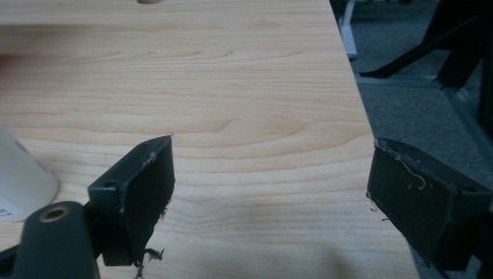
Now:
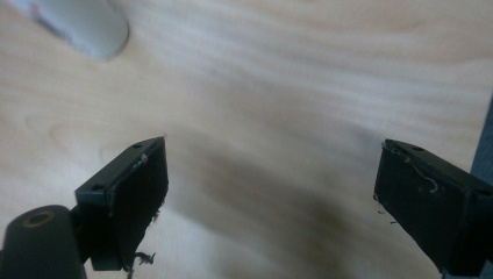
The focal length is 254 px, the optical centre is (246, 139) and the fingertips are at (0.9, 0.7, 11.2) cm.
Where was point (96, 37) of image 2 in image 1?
[23, 195]
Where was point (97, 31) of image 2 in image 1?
[24, 189]
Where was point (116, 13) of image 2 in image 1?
[47, 174]
